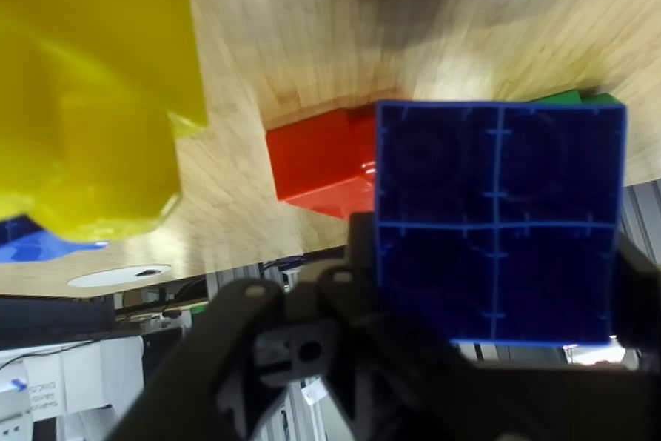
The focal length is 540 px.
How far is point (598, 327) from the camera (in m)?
0.134
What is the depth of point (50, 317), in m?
0.859
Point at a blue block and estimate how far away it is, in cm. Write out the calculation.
Pixel: (500, 175)
Opposite edges: (375, 221), (617, 225)
Size in the image = sqrt((617 - 375)**2 + (225 - 221)**2) = 242 px
Real size ~ 5.9 cm
Depth = focal length * real size / size in the image = 540 * 5.9 / 242 = 13.2 cm
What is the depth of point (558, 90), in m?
0.262
